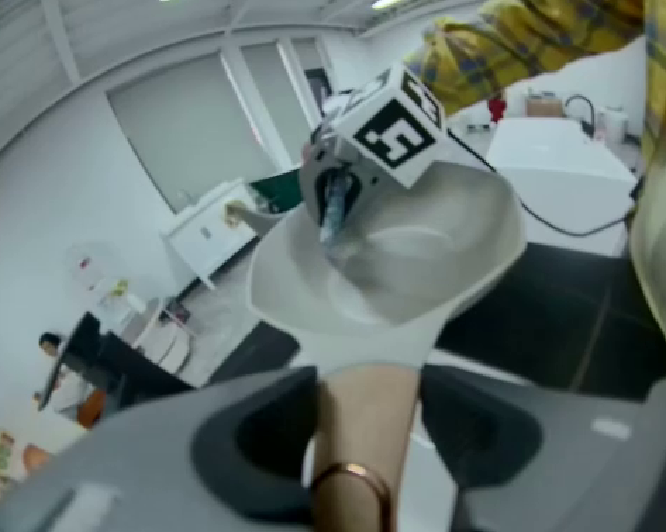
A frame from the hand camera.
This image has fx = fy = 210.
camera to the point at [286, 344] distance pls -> 27.4 cm.
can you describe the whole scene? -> in a bright white room, a gripper in the foreground grasps the tan handle of a light-coloured pan. someone in a yellow plaid sleeve reaches in with a second tool that has a marker cube on it and holds a bluish item in the pan. behind are covered windows, white furniture, a dark countertop and a person off to the left.
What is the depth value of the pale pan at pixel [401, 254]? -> 28.6 cm.
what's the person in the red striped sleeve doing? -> the sleeve is actually yellow plaid, and that arm is reaching in over the pan with a gripper-like tool.
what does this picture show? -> a gripper holds a pale pan by its wooden-looking handle while another tool with a black and white marker cube holds something bluish inside the pan.
